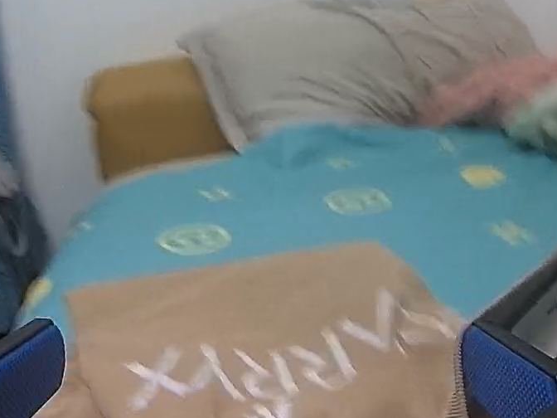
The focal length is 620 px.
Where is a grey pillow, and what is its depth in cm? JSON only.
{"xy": [280, 65], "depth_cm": 111.4}
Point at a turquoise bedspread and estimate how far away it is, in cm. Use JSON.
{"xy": [468, 207], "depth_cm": 70.0}
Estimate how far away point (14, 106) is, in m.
1.303
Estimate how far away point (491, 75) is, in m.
1.023
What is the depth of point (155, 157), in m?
1.163
